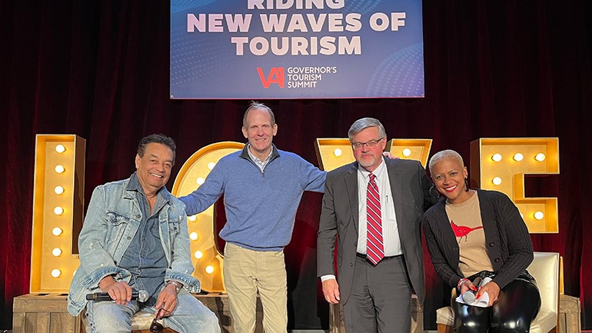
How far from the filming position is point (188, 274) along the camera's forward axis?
306 centimetres

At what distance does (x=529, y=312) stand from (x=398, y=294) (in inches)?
25.5

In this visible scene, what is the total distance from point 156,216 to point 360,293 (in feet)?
3.75

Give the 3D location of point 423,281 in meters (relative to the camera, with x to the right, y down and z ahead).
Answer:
(0.66, 0.59, 3.02)

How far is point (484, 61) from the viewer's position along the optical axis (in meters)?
4.96

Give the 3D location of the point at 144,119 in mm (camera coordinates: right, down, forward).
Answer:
(-1276, -396, 4949)

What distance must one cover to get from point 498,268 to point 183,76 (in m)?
2.97

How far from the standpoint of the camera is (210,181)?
3.61 metres

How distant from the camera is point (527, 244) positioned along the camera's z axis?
3.11m

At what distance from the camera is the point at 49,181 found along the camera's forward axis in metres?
4.23

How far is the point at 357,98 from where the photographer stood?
493cm

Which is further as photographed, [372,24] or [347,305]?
[372,24]

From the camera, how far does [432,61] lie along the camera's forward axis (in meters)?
4.99

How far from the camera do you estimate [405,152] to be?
4.24m

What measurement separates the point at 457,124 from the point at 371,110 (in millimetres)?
735

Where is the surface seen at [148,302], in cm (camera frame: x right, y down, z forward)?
(-76, 70, 300)

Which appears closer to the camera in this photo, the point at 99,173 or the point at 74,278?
the point at 74,278

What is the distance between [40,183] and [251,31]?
2044mm

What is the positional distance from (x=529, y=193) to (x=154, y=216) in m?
3.19

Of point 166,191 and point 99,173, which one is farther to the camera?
point 99,173

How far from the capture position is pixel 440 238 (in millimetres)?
3205
